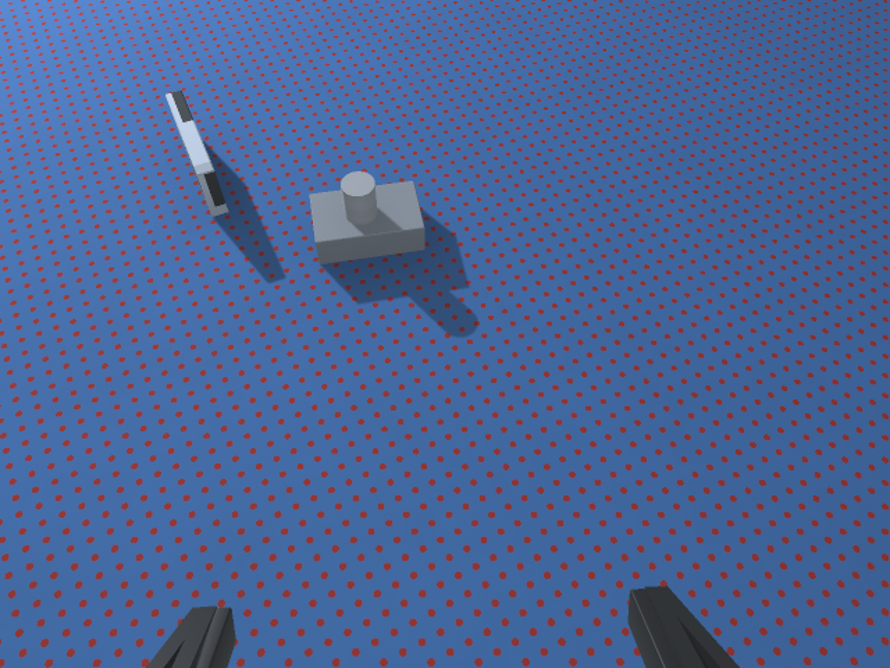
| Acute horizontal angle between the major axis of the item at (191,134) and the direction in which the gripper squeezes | 68 deg |
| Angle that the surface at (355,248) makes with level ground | 90 deg |
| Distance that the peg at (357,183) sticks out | 0.025 m |
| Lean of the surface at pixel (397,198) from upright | 90 deg |
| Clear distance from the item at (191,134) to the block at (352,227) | 0.056 m |
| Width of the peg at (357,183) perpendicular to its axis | 0.020 m |
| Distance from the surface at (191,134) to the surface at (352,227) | 0.124 m |
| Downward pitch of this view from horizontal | 57 deg |
